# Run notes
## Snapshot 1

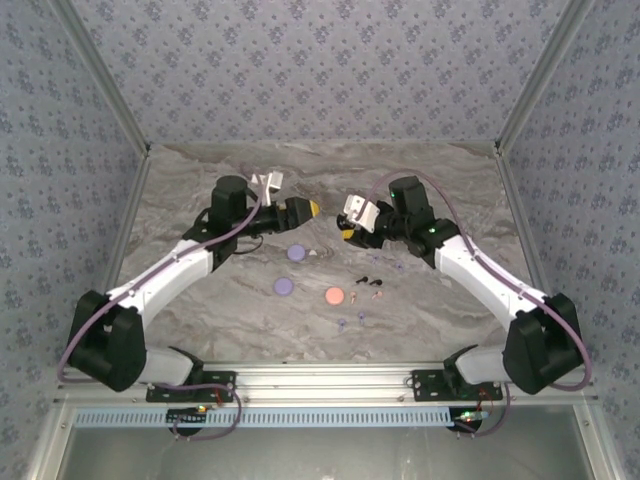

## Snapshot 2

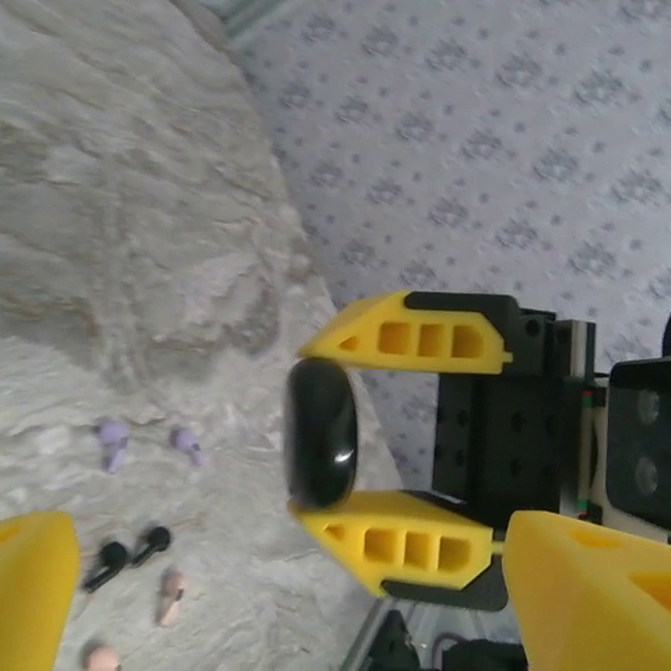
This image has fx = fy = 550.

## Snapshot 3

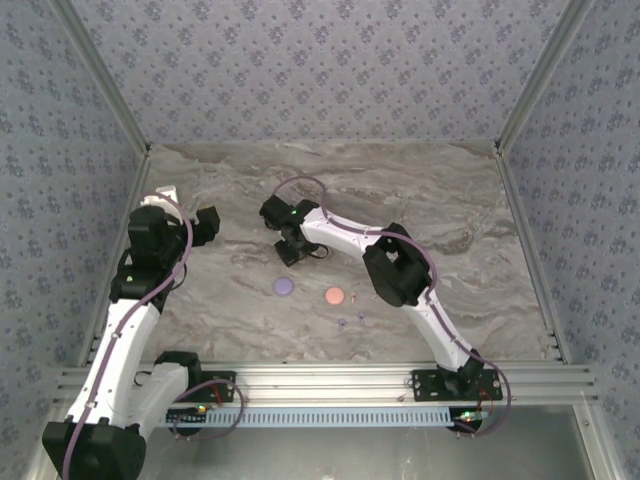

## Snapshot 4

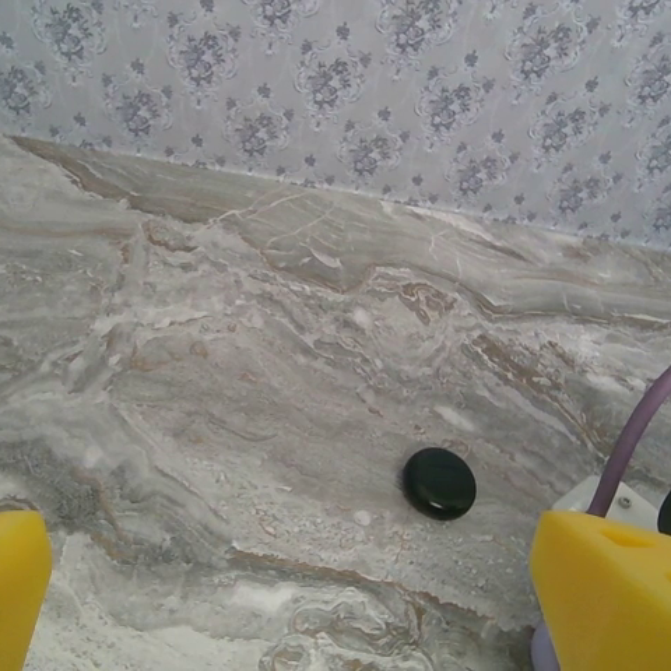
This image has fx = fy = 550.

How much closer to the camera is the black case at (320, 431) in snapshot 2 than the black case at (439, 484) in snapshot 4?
20.1 cm
